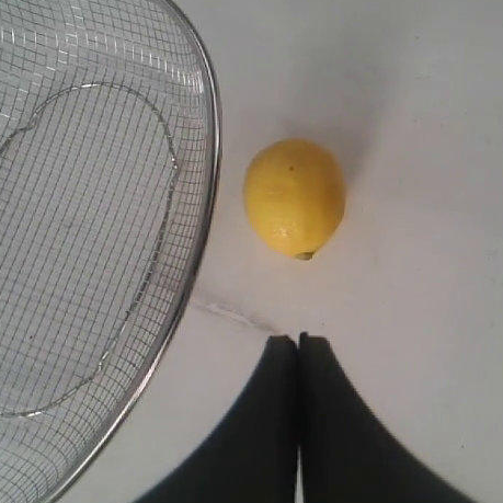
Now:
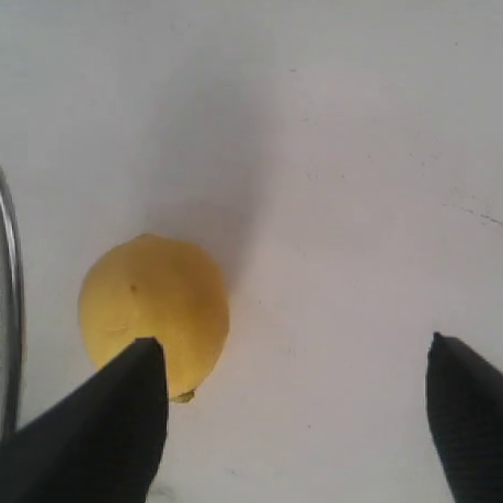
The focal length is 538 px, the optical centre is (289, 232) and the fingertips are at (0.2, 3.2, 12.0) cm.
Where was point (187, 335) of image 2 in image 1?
[321, 209]
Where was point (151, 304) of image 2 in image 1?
[302, 180]
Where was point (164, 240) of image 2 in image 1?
[312, 145]
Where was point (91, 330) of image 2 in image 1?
[255, 192]
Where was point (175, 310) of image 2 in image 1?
[316, 190]
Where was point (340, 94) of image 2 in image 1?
[450, 63]
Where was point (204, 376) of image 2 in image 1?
[323, 244]
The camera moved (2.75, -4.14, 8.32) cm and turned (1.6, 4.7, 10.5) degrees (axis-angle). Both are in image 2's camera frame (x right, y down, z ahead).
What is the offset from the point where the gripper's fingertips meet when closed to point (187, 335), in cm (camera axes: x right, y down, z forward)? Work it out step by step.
Same point in image 1: (321, 209)
Lens distortion: small
Without the rotation = (321, 209) rotated by (-1.6, -4.7, -10.5) degrees = (274, 223)
Shift in y = 223 - 335 = -112 px
Pixels from centre = 223 - 232 = -9 px
Depth = (focal length × move down - pixels from centre × move ahead) / shift = (538 × (-4.14) - (-9) × 8.32) / (-112) = (-2227.32 - (-74.88)) / (-112) = -2152.44 / (-112) = 19.2 cm
Right of the camera = (x - centre x) × depth / focal length = (187 - 289) × 19.2 / 538 = -3.6 cm
Down from the camera = (y - centre y) × depth / focal length = (335 - 232) × 19.2 / 538 = 3.7 cm
Offset = (right, down, depth) - fingertips = (-3.6, 3.7, 19.2) - (0.2, 3.2, 12.0) = (-3.8, 0.5, 7.2) cm
Between the fingers? no
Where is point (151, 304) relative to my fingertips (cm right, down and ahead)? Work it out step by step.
Same point in image 1: (302, 180)
Lens distortion: small
Without the rotation = (302, 180) rotated by (-1.6, -4.7, -10.5) degrees = (250, 197)
Shift in y = 197 - 304 = -107 px
Pixels from centre = 197 - 232 = -35 px
Depth = (focal length × move down - pixels from centre × move ahead) / shift = (538 × (-4.14) - (-35) × 8.32) / (-107) = (-2227.32 - (-291.2)) / (-107) = -1936.12 / (-107) = 18.1 cm
Right of the camera = (x - centre x) × depth / focal length = (151 - 289) × 18.1 / 538 = -4.6 cm
Down from the camera = (y - centre y) × depth / focal length = (304 - 232) × 18.1 / 538 = 2.4 cm
Offset = (right, down, depth) - fingertips = (-4.6, 2.4, 18.1) - (0.2, 3.2, 12.0) = (-4.8, -0.8, 6.1) cm
Between the fingers? no
